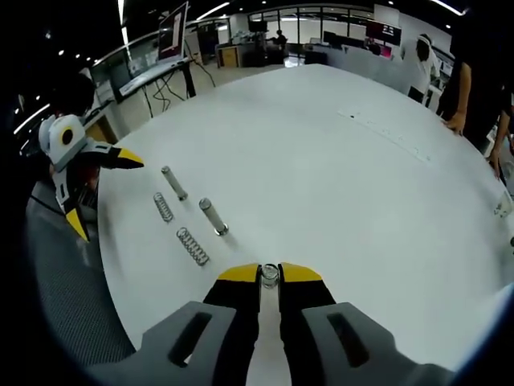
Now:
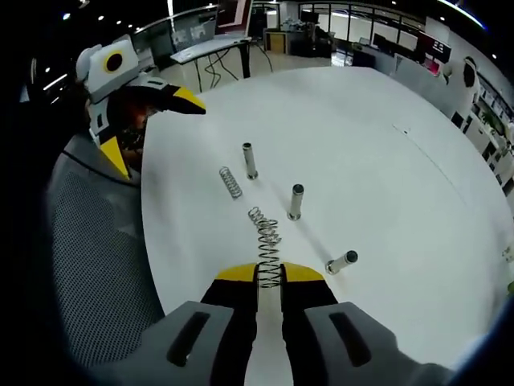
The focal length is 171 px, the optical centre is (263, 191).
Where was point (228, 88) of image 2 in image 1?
[172, 112]
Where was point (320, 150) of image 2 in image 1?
[251, 157]
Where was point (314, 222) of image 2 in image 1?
[244, 234]
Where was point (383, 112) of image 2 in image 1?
[328, 103]
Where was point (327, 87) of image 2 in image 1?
[267, 91]
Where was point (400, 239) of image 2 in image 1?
[355, 234]
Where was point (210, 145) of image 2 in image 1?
[150, 173]
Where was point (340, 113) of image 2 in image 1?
[277, 114]
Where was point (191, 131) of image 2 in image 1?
hidden
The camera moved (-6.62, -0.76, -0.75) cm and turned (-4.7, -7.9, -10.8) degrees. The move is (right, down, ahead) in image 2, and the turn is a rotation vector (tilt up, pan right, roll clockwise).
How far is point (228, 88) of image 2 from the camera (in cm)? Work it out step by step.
Same point in image 1: (172, 112)
Lens distortion: too large to triangulate
Estimated depth ≈ 48.4 cm
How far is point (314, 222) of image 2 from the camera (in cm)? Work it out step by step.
Same point in image 1: (244, 234)
Lens distortion: small
Corrected for the turn = (244, 234) rotated by (4.7, 7.9, 10.8) degrees = (261, 217)
Parallax in x = 261 - 314 = -53 px
Pixels from centre = 261 - 263 = -2 px
Depth = (focal length · move right - pixels from centre · move ahead) / parallax = (171 · (-6.62) - (-2) · (-0.75)) / (-53) = (-1132.02 - 1.5) / (-53) = -1133.52 / (-53) = 21.4 cm
